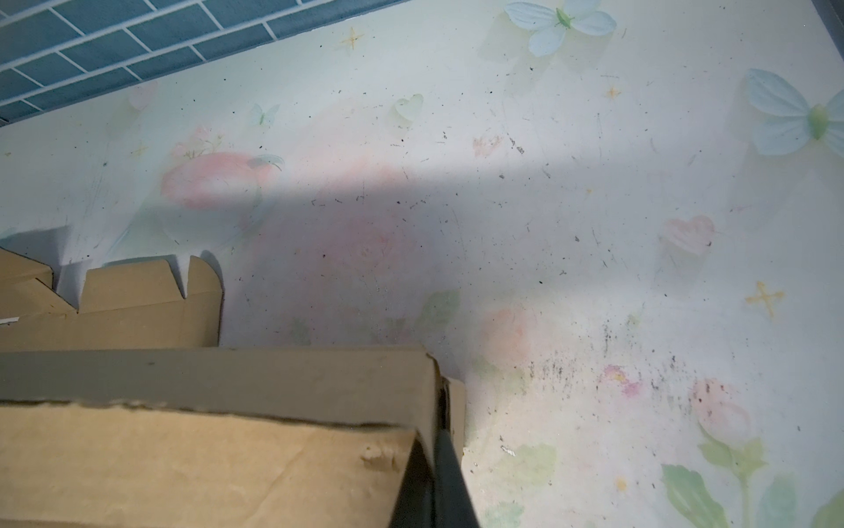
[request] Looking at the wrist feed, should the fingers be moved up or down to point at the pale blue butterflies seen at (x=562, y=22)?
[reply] Up.
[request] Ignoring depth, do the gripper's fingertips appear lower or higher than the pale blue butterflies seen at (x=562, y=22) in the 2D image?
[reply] In the 2D image, the gripper's fingertips appear lower than the pale blue butterflies seen at (x=562, y=22).
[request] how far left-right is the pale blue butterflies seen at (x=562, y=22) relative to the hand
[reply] From here, 0.150m right.
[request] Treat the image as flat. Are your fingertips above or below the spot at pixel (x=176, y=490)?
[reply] In the image, the fingertips are above the spot at pixel (x=176, y=490).
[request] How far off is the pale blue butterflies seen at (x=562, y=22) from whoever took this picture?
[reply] I'd estimate 0.327m.
